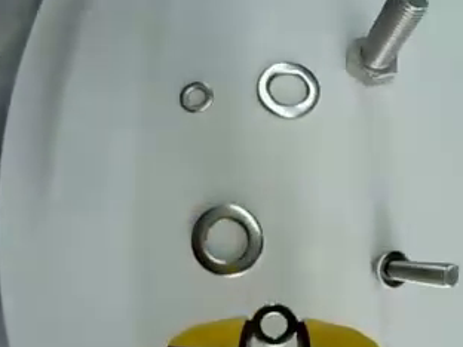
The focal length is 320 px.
(1) Does the silver washer seen at [282, 68] fit in 0.7 inches of space side to side? Answer yes or no.
Solution: No
(2) Range to the small washer seen at [196, 88]? (Unit: inches) Just the number.
Solution: 6.7
(3) i need the depth for the silver washer seen at [282, 68]
(Unit: inches) Just the number.
Solution: 6.8
